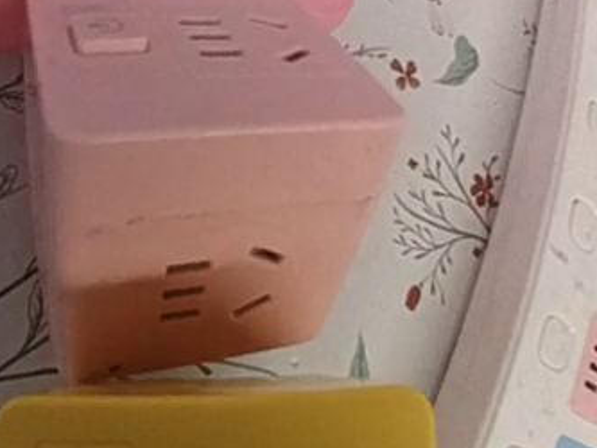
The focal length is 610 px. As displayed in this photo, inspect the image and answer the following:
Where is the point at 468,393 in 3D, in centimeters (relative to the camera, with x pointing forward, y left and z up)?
(17.6, -5.2, -5.1)

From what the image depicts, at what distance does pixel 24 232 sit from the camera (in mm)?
144

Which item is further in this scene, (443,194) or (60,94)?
(443,194)

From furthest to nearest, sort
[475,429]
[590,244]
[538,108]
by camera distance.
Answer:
[538,108] > [590,244] > [475,429]

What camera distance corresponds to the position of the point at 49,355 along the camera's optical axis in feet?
0.467

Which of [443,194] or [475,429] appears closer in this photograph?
[475,429]

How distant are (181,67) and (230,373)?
9.4 centimetres

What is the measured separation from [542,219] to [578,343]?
4.2 centimetres

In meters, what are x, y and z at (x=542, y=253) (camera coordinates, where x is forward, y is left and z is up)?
(0.181, -0.076, -0.010)

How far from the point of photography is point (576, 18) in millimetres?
214

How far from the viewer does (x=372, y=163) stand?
0.339ft

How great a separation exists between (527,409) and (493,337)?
2.4 centimetres

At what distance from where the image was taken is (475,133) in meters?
0.215

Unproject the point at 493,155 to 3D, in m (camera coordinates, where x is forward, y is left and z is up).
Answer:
(0.218, -0.073, 0.025)

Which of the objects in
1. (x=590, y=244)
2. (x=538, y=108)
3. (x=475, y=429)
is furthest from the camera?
(x=538, y=108)

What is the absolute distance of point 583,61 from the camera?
206mm

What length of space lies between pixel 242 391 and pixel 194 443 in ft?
0.036

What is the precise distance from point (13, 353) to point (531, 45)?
224 mm

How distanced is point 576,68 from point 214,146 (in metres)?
0.170

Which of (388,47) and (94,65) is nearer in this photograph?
(94,65)

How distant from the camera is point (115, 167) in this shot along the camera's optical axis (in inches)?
3.25

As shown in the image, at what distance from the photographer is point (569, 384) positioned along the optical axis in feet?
0.588

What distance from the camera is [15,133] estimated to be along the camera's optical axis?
14.6 centimetres
